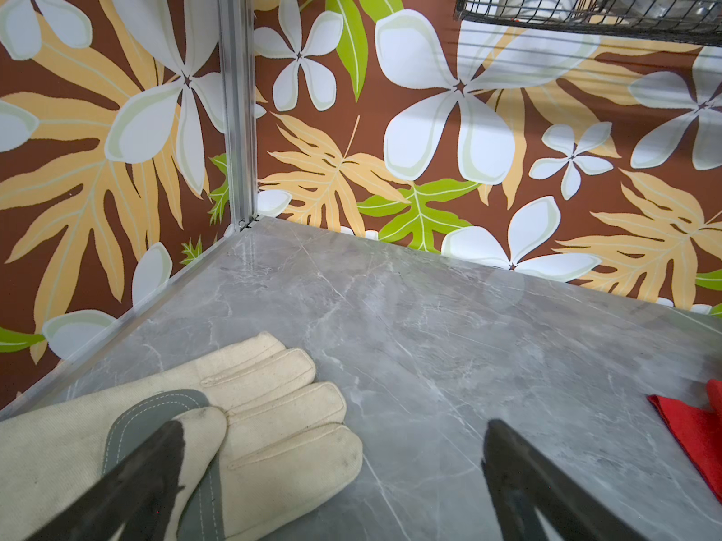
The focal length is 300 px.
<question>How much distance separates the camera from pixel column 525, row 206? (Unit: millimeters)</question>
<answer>approx. 486 mm</answer>
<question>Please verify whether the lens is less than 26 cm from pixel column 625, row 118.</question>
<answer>no</answer>
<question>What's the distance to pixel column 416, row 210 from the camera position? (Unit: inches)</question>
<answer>approx. 20.4 in</answer>
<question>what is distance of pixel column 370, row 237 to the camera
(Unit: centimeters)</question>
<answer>approx. 55.5 cm</answer>
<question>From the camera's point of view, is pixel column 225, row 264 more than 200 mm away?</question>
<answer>yes</answer>
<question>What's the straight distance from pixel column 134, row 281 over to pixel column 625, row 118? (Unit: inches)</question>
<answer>approx. 25.4 in</answer>
